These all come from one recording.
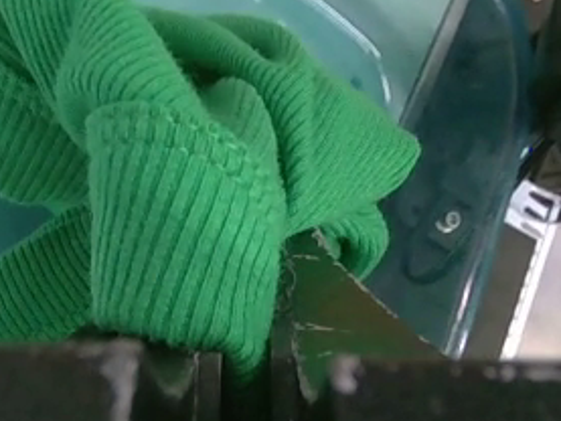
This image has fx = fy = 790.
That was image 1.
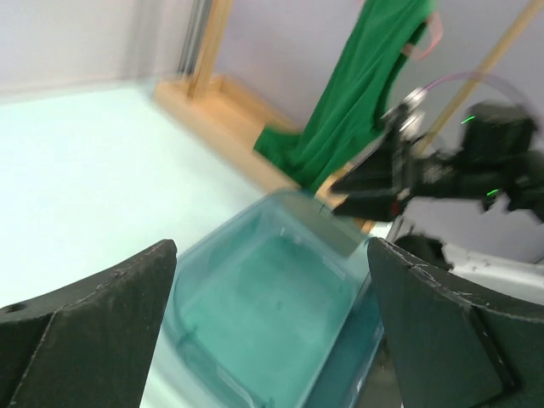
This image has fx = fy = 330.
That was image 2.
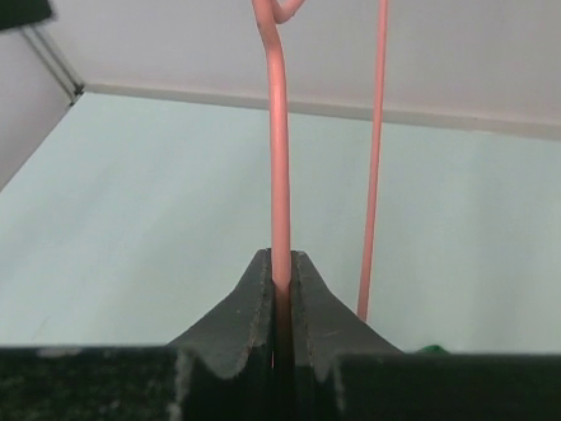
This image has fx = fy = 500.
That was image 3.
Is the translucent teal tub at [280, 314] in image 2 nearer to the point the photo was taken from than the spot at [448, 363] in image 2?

nope

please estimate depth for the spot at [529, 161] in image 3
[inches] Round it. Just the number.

22

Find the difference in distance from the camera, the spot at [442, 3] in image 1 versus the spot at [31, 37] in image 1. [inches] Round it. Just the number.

14

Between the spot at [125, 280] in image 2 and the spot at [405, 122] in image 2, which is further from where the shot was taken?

spot at [405, 122] in image 2

